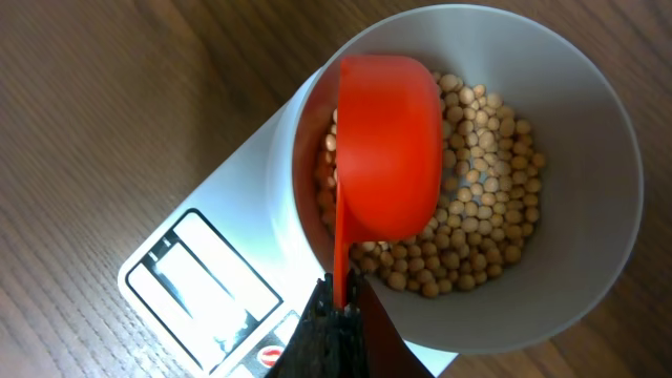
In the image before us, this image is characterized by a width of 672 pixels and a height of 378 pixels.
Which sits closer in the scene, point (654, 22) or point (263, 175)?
point (263, 175)

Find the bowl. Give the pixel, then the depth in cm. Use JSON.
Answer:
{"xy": [588, 219], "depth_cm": 12.2}

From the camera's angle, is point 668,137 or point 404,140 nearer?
point 404,140

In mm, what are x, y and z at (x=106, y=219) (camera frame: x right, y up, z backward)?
(-131, -19, -197)

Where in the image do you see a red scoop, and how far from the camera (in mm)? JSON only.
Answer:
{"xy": [389, 147], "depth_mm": 91}

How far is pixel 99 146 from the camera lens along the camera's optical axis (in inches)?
7.94

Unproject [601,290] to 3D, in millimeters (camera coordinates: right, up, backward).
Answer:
(85, -33, -107)

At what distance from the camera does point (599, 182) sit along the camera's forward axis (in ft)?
0.397

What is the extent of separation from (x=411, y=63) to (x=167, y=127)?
158 millimetres

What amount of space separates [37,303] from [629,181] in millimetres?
285

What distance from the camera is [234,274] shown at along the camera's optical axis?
173 millimetres

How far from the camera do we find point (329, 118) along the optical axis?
0.142m

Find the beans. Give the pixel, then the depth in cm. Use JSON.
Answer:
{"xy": [478, 210], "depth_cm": 14.7}

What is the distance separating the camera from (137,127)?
20.3 centimetres

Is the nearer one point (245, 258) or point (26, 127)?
point (245, 258)

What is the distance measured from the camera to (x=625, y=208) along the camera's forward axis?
0.111 metres

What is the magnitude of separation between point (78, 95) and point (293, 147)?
17.3 cm

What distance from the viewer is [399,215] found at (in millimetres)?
97

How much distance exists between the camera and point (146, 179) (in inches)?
7.85

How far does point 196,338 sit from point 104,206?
0.095 m
